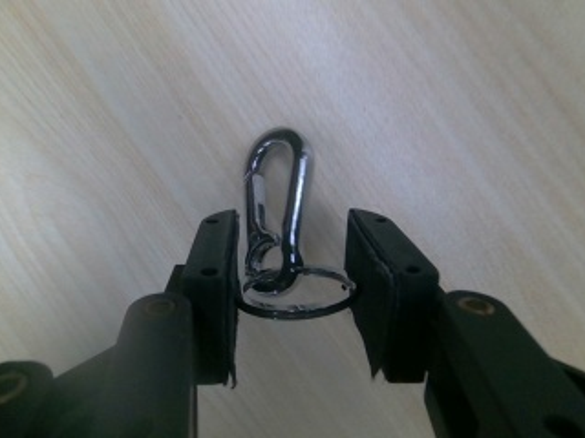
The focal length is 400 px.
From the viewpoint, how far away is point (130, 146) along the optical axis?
0.408 feet

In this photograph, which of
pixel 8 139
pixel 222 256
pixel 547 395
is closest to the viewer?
pixel 547 395

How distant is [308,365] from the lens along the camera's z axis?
0.139m

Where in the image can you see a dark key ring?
(295, 296)

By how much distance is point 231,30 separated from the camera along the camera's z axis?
0.121 metres

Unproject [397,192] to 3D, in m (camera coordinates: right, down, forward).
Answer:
(0.033, -0.008, 0.130)

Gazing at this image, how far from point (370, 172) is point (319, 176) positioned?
0.016 metres

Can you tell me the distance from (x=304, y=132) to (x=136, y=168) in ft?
0.182

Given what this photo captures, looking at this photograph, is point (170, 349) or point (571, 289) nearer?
point (170, 349)

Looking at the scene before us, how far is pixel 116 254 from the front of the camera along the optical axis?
0.425 feet

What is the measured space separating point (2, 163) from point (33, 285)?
4.3 centimetres

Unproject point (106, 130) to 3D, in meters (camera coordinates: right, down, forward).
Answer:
(-0.060, -0.029, 0.123)

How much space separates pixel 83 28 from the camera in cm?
11.9

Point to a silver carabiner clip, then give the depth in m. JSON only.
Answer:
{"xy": [278, 207], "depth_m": 0.124}

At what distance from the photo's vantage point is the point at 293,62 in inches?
4.84

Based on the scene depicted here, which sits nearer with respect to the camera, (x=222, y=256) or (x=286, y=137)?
(x=222, y=256)

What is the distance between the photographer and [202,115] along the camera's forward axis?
124 millimetres

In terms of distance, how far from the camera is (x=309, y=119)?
0.412 feet

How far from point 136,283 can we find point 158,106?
60 mm
